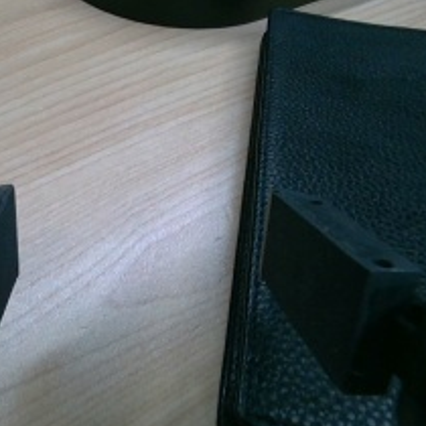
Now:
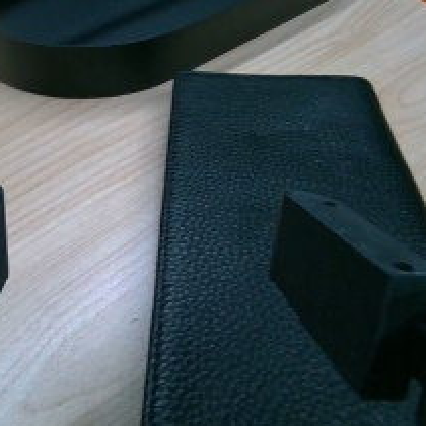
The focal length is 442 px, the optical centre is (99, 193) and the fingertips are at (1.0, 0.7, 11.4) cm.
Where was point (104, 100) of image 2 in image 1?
[188, 30]
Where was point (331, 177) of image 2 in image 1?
out of view
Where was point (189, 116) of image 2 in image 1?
[285, 51]
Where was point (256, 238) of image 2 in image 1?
[356, 172]
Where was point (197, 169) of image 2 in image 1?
[295, 101]
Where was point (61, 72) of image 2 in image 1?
out of view
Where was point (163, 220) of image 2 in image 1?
[257, 145]
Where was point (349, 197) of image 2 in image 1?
out of view
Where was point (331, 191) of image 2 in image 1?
out of view
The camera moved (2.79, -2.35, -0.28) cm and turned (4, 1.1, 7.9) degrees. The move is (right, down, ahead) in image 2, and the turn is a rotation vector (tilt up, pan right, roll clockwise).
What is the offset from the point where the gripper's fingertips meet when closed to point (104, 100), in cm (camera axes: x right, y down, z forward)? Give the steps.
Match in image 1: (188, 30)
Lens distortion: small
With the camera's turn undone = (188, 30) rotated by (-4, -1.1, -7.9) degrees = (157, 55)
Shift in x = 157 - 104 = 53 px
Pixels from centre = 157 - 99 = 58 px
Depth = (focal length * move right - pixels from centre * move ahead) / shift = (442 * 2.79 - 58 * (-0.28)) / 53 = (1233.18 - (-16.24)) / 53 = 1249.42 / 53 = 23.6 cm
Right of the camera = (x - centre x) * depth / focal length = (104 - 99) * 23.6 / 442 = 0.3 cm
Down from the camera = (y - centre y) * depth / focal length = (100 - 193) * 23.6 / 442 = -5.0 cm
From the fingertips = (right, down, depth) - fingertips = (0.3, -5.0, 23.6) - (1.0, 0.7, 11.4) = (-0.7, -5.7, 12.2) cm
Between the fingers? no
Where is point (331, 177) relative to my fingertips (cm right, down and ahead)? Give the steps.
Match in image 1: out of view, so can't triangulate
Estimated depth ≈ 17.0 cm
Right of the camera = (x - centre x) * depth / focal length = (331 - 99) * 17.0 / 442 = 8.9 cm
Down from the camera = (y - centre y) * depth / focal length = (177 - 193) * 17.0 / 442 = -0.6 cm
From the fingertips = (right, down, depth) - fingertips = (8.9, -0.6, 17.0) - (1.0, 0.7, 11.4) = (7.9, -1.3, 5.6) cm
Between the fingers? no
